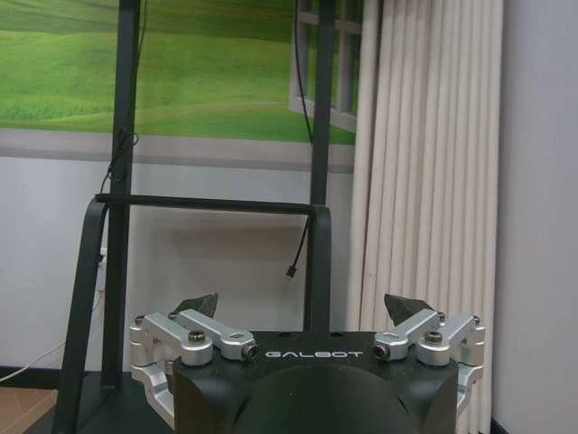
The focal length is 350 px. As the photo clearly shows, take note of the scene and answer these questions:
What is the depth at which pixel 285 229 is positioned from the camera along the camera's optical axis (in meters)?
1.031

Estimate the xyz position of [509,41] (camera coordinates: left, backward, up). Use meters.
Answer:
(-0.575, -0.893, 0.456)

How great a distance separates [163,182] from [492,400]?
3.489 ft

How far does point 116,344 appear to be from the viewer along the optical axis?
2.971ft

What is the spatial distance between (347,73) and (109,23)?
0.707 m

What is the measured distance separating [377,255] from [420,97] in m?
0.414

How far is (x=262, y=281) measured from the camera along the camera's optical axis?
1032mm

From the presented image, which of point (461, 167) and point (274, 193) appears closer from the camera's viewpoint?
point (461, 167)

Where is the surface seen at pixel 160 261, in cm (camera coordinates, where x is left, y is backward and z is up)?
(36.2, -103.2, -12.3)

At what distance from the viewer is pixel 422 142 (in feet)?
2.922

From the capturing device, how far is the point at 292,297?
1.033 metres

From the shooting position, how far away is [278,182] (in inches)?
40.42

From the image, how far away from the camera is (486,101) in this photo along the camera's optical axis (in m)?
0.881

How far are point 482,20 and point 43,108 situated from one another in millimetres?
1225

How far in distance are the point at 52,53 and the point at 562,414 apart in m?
1.541

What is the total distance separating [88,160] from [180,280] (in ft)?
1.450

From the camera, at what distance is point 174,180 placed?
1031 millimetres

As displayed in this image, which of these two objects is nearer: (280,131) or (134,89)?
(134,89)

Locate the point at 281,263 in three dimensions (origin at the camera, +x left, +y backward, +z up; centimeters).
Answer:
(0.9, -103.2, -12.8)

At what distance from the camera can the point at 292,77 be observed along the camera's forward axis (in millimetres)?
1022
